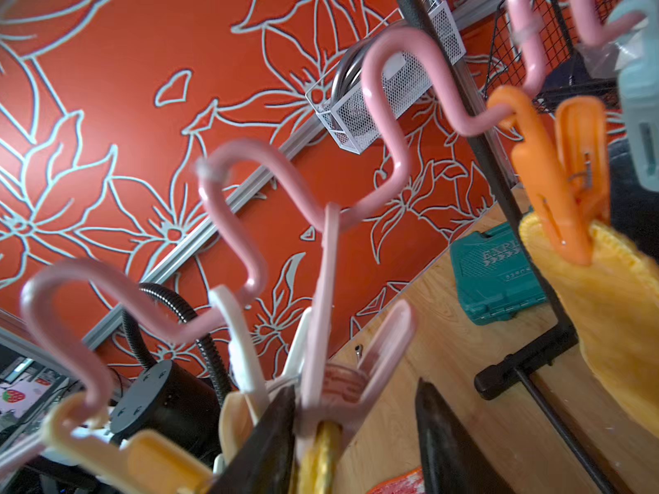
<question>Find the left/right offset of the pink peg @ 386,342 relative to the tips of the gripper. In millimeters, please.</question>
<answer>Something like 11 mm right.</answer>
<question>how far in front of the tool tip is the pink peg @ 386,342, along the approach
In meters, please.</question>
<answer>Looks like 0.016 m.</answer>
